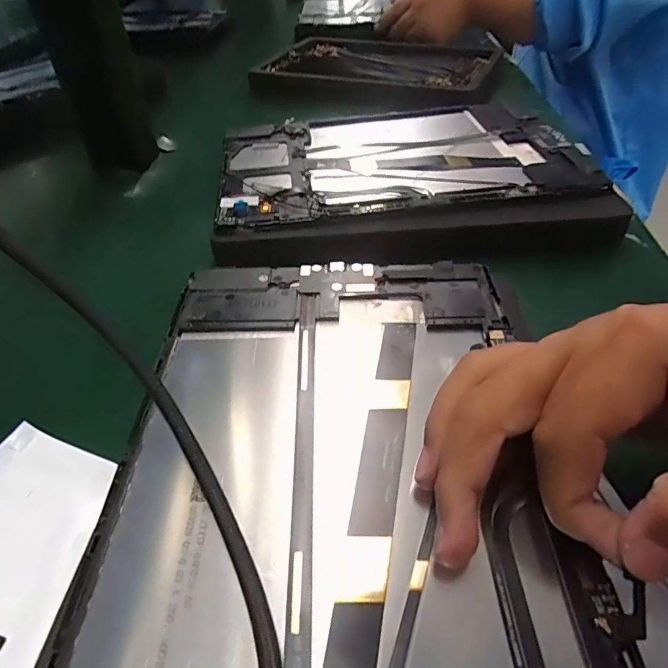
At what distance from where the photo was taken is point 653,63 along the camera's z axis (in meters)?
0.630

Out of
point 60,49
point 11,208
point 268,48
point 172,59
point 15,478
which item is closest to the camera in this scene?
point 15,478

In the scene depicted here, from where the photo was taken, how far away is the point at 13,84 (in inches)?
19.80

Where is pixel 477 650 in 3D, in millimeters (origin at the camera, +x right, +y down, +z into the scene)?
(37, 82, 122)

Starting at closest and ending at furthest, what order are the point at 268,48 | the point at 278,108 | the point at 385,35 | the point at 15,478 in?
the point at 15,478 < the point at 278,108 < the point at 385,35 < the point at 268,48

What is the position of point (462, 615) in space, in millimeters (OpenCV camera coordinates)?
(35, 76, 127)

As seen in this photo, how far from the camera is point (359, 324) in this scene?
209 millimetres

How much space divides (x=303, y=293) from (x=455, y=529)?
4.92 inches

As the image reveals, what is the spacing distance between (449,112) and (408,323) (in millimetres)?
259

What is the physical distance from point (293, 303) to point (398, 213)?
0.100 m

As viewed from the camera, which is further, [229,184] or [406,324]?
[229,184]

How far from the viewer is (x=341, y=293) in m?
0.219

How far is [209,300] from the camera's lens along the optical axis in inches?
8.50

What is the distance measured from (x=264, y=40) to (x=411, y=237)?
1457mm

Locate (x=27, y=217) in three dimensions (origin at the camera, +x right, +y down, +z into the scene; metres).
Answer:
(-0.248, -0.094, 0.376)

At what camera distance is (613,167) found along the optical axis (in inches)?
25.77

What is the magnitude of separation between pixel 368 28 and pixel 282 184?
44.5 cm

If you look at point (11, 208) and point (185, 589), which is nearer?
point (185, 589)

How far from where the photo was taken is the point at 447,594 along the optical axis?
0.131 meters

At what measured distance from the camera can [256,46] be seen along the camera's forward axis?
1482 mm

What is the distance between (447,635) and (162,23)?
818 millimetres

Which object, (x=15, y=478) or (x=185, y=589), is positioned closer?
(x=185, y=589)

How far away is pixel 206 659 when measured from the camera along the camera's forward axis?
4.82 inches
